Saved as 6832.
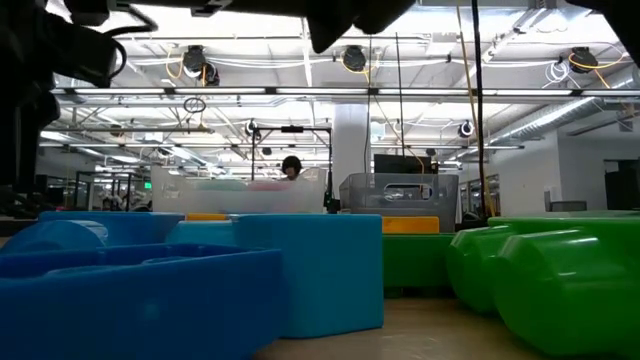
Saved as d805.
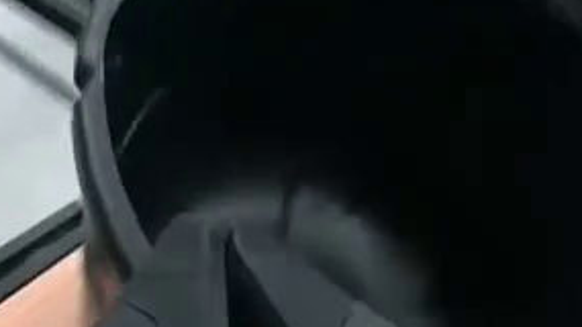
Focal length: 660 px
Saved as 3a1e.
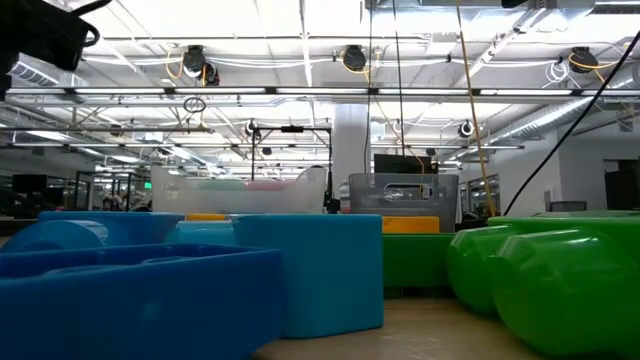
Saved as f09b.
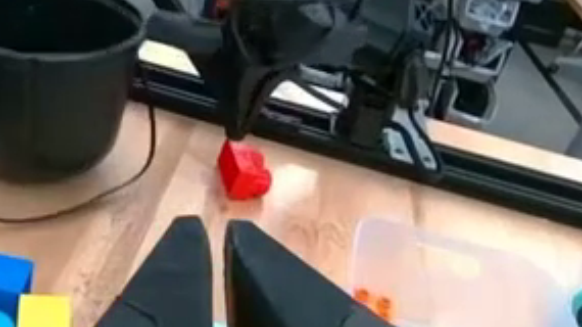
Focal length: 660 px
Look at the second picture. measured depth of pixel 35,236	23.9 cm
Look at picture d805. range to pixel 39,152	153.7 cm
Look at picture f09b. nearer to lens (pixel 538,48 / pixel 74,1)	pixel 74,1
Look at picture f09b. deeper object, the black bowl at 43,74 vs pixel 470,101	pixel 470,101
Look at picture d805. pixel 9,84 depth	169.4 cm
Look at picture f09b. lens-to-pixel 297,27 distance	52.2 cm
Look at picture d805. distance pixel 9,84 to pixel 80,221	161.0 cm
